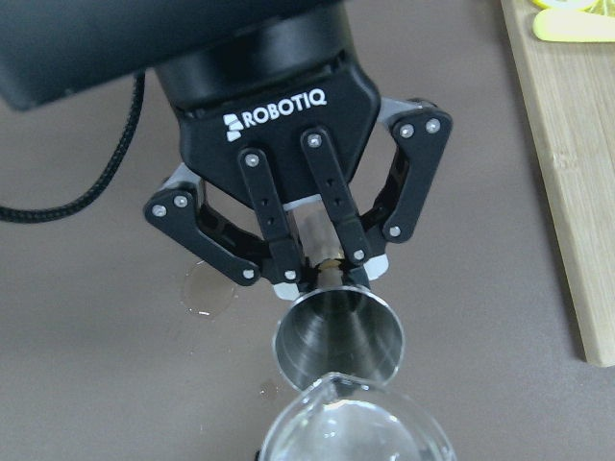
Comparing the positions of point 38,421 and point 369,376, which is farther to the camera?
point 38,421

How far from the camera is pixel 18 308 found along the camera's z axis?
0.334 m

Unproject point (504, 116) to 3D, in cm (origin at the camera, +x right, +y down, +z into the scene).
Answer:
(14.9, -8.5, 33.7)

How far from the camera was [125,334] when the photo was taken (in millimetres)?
329

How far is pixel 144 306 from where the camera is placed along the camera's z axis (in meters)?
0.331

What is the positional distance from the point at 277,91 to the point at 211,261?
72mm

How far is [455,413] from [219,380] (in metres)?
0.170

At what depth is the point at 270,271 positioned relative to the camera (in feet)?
0.596

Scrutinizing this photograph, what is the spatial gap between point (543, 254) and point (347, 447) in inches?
9.95

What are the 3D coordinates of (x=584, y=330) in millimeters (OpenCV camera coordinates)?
(192, 71, 308)

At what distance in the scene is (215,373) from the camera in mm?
323

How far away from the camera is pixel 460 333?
31.9 centimetres

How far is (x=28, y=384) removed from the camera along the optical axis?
0.327 metres

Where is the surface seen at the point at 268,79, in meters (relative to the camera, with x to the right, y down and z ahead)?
(-0.012, -0.047, 0.138)

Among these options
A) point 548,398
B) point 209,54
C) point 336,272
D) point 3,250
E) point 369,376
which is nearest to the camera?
point 209,54

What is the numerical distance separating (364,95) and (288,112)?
0.026m

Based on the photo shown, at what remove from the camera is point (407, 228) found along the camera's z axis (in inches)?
6.79

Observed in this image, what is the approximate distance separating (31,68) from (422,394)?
308 mm

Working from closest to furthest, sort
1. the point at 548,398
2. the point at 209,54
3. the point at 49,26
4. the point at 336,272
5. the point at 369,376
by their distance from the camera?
1. the point at 49,26
2. the point at 209,54
3. the point at 369,376
4. the point at 336,272
5. the point at 548,398

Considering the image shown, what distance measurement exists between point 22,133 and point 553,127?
404mm

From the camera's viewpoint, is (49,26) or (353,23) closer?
(49,26)

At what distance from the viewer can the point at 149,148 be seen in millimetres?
346

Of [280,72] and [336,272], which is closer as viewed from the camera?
[280,72]
